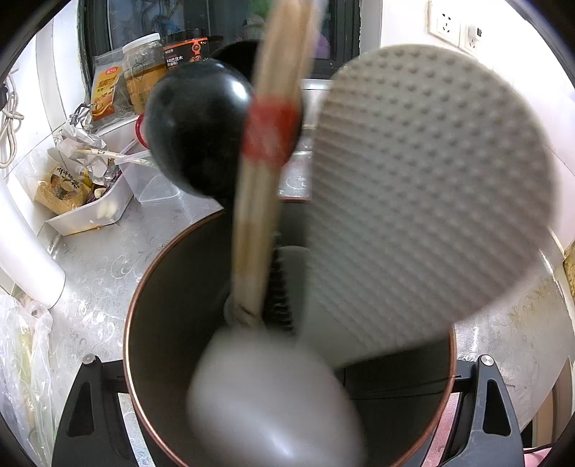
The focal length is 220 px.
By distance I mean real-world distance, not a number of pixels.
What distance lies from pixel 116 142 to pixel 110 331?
33.1 centimetres

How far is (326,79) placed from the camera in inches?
13.63

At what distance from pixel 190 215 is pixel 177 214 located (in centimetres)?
2.2

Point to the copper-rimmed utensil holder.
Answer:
(151, 323)

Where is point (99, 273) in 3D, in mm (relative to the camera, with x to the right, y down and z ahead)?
(-247, 36, 212)

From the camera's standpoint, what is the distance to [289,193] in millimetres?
297

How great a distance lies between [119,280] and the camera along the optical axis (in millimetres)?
206

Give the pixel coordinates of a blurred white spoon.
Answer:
[266, 395]

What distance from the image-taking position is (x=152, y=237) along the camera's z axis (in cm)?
25.0

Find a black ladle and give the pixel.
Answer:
(194, 125)

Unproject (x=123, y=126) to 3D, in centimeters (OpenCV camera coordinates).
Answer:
(-29.1, -21.5, 26.9)

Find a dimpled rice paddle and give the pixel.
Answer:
(431, 187)

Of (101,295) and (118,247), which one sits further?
(118,247)

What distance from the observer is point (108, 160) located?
24.7cm

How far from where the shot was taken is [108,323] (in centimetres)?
17.1

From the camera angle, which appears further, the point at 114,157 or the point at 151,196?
the point at 151,196

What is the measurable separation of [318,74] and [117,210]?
1.469 ft

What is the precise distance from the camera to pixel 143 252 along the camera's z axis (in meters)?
0.234

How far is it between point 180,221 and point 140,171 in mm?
103

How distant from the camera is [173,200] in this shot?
0.296 meters
